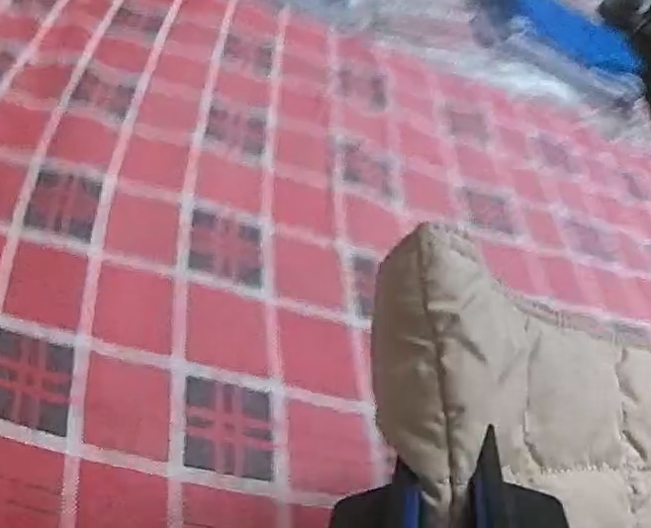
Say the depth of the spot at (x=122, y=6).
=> Somewhere near 45.5 cm.
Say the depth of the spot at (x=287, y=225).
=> Somewhere near 36.5 cm.
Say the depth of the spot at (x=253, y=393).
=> Somewhere near 29.1 cm.
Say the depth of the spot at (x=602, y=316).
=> Somewhere near 40.8 cm.
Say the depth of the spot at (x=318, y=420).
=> Somewhere near 29.2 cm.
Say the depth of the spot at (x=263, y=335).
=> Somewhere near 31.3 cm.
